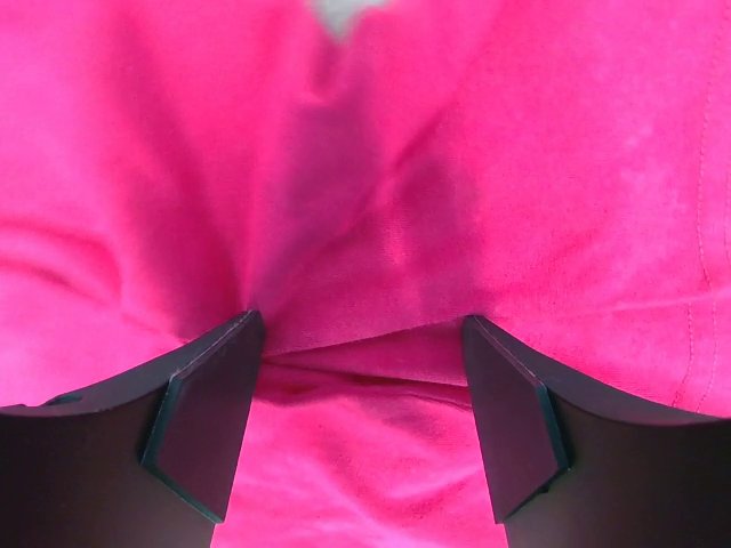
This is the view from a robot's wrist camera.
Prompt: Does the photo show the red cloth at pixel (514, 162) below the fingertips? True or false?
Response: False.

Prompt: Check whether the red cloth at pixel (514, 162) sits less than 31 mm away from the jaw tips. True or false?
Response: False.

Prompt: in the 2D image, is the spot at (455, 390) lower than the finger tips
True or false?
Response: True.

